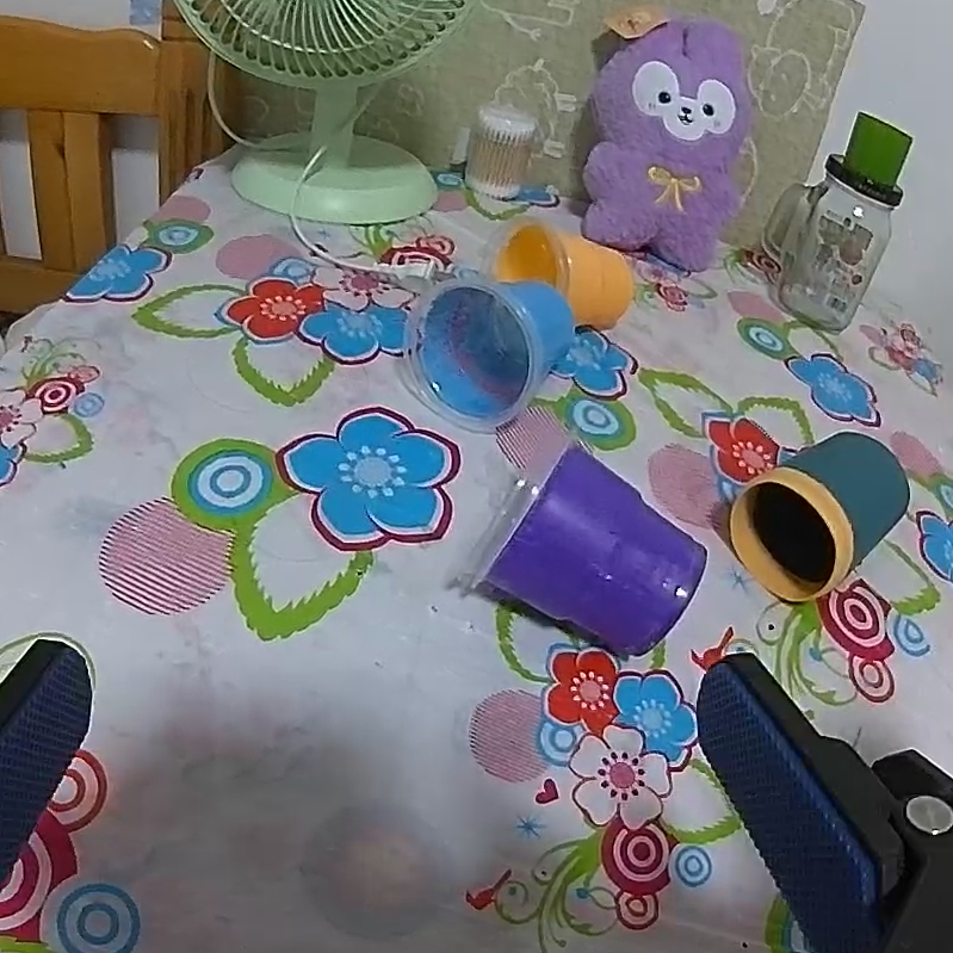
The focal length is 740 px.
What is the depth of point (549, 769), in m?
0.244
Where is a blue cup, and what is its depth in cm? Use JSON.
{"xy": [484, 345], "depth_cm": 39.6}
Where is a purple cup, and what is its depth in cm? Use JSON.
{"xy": [576, 544], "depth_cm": 25.6}
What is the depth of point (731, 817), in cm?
23.1
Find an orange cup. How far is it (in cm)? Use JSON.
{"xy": [596, 280], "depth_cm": 43.3}
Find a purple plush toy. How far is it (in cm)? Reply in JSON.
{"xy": [669, 98], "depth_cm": 52.8}
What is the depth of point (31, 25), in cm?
59.5
